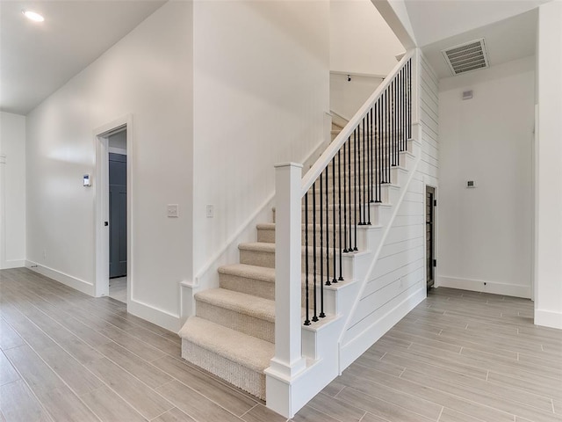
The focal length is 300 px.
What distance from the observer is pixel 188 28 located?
9.01ft

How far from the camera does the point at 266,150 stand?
3.53 meters

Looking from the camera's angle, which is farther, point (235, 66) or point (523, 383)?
point (235, 66)

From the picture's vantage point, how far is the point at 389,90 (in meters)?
3.23

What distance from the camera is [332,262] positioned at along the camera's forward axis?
2.42 m

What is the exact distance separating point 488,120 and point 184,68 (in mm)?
4142

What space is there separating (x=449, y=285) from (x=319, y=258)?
10.5 ft

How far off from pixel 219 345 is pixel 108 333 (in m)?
1.43

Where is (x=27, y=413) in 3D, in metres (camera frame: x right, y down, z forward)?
(-1.45, 1.16, 1.74)

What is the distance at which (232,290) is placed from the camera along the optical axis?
2.79 m

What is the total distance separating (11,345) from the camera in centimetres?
264

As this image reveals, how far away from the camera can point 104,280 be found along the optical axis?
13.5 ft

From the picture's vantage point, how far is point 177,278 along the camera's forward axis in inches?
113

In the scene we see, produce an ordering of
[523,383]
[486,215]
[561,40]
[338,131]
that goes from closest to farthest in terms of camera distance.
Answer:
[523,383], [561,40], [486,215], [338,131]

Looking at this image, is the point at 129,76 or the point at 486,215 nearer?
the point at 129,76

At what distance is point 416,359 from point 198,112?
2746 millimetres

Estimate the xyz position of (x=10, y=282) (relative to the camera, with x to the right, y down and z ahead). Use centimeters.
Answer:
(-441, 117, 495)

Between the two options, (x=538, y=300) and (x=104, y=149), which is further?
(x=104, y=149)

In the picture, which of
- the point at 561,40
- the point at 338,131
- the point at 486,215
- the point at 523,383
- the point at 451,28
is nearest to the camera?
the point at 523,383

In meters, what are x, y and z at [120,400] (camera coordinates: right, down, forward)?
(-0.97, 1.15, 1.84)

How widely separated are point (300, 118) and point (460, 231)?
2904mm

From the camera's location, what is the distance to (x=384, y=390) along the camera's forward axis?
1.92m

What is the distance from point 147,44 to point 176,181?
62.9 inches
